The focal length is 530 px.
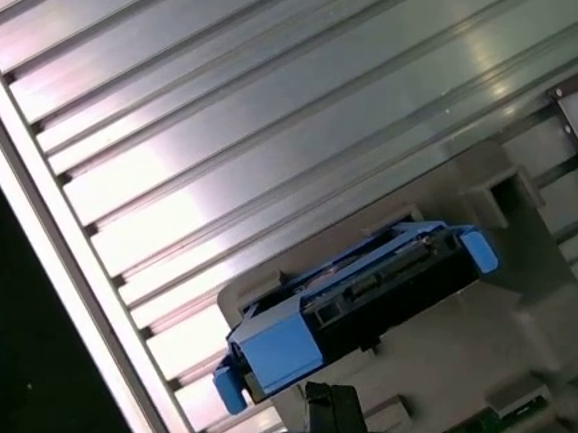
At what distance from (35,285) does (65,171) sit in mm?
945

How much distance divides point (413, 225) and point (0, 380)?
48.02 inches

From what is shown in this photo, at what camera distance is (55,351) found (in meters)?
1.19

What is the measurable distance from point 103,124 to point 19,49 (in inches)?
3.07

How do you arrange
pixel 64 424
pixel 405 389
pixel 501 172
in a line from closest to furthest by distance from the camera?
1. pixel 501 172
2. pixel 405 389
3. pixel 64 424

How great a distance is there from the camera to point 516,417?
329 millimetres

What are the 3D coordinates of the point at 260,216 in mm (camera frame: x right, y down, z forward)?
(-19, 0, 359)

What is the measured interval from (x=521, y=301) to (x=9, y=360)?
118.3cm

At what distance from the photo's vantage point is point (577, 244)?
355mm

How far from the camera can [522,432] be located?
347 millimetres

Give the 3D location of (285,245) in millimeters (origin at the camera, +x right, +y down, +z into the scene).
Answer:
(-2, 20, 358)

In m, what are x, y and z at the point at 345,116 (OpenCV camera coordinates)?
(0.039, -0.068, 0.357)

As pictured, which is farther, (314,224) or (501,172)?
(314,224)

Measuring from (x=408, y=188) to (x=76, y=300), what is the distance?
0.774 feet

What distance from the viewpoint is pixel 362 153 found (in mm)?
357

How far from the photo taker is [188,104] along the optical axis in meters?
0.36

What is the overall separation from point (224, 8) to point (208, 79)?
5.0 cm

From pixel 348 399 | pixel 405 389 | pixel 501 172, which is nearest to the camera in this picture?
pixel 348 399

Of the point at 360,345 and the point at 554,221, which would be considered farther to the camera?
the point at 554,221

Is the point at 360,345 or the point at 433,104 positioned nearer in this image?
the point at 360,345

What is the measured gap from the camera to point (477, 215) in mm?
344

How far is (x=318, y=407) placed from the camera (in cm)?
14.1

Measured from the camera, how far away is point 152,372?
36.0 centimetres
